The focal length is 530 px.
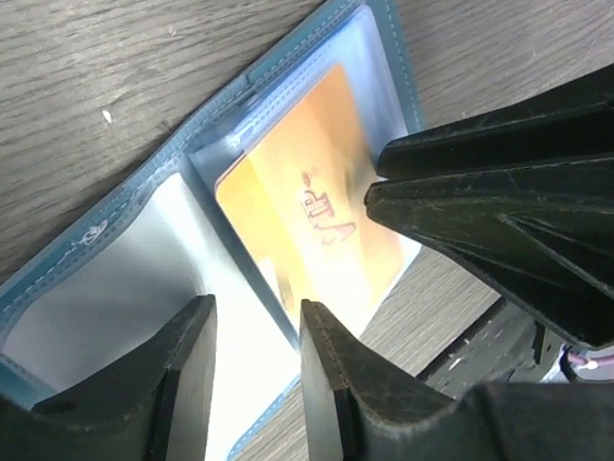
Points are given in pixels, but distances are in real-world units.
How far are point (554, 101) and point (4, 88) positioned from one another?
0.133m

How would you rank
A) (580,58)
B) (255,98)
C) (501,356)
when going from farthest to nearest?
(501,356) → (580,58) → (255,98)

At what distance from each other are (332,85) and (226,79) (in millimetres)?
31

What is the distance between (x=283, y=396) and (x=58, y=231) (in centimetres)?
10.8

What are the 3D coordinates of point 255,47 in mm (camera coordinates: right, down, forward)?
(-14, -48, 140)

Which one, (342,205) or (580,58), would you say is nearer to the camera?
(342,205)

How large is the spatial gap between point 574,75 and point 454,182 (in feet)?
0.608

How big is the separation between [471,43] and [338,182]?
9.3cm

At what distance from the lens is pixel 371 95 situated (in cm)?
16.3

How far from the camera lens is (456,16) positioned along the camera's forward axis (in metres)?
0.199

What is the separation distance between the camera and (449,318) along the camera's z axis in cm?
27.3

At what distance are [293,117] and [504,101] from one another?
0.139 m

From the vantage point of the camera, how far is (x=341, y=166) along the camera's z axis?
16.0cm

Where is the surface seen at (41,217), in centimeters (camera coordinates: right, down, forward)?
(-5.9, -0.3, 11.2)

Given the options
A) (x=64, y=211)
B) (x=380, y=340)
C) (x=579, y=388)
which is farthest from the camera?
(x=380, y=340)

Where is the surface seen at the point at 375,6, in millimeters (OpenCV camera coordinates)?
(20, -68, 164)

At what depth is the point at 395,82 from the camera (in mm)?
177

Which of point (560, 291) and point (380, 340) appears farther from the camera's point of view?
point (380, 340)

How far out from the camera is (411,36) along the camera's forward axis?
0.183 metres

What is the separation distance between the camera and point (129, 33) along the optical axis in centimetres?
11.4

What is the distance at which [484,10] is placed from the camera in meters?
0.210

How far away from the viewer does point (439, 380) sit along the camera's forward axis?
0.951ft

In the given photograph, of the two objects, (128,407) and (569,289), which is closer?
(128,407)
